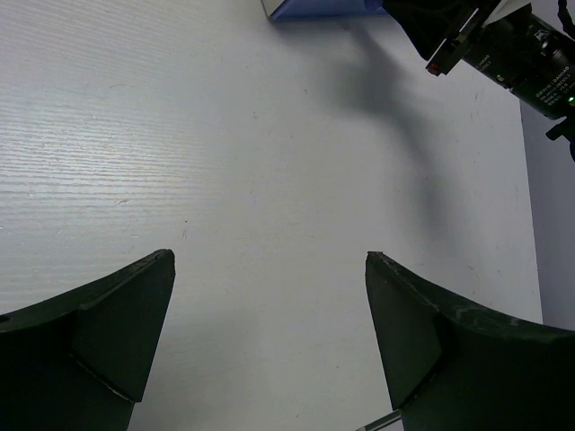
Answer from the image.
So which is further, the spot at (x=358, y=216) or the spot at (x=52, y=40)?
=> spot at (x=358, y=216)
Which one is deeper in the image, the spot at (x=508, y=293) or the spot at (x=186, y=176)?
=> spot at (x=508, y=293)
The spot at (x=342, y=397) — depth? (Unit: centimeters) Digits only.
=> 34.3
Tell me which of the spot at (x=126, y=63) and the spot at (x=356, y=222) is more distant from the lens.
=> spot at (x=356, y=222)
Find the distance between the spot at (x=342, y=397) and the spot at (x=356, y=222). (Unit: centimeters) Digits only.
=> 17.5
